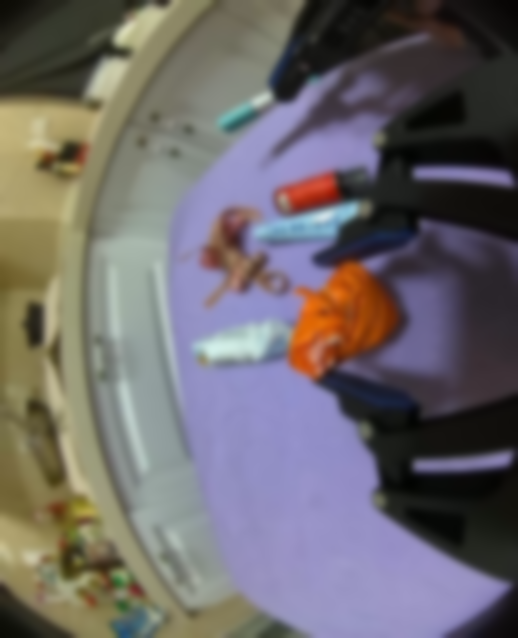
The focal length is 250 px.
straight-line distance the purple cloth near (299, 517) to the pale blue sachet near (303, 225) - 25.8 cm
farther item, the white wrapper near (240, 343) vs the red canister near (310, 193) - The white wrapper
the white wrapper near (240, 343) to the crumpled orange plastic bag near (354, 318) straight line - 11.5 cm
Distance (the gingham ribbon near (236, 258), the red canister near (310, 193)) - 9.0 cm
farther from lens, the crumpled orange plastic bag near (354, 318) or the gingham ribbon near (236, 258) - The gingham ribbon
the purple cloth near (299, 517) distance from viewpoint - 17.6 cm
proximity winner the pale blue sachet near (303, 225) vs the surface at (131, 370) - The pale blue sachet near (303, 225)
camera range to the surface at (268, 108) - 13.8 cm
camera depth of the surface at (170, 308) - 34.5 cm
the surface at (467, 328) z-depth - 9.9 cm
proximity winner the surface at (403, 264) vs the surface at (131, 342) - The surface at (403, 264)
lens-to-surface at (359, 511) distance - 13.5 cm
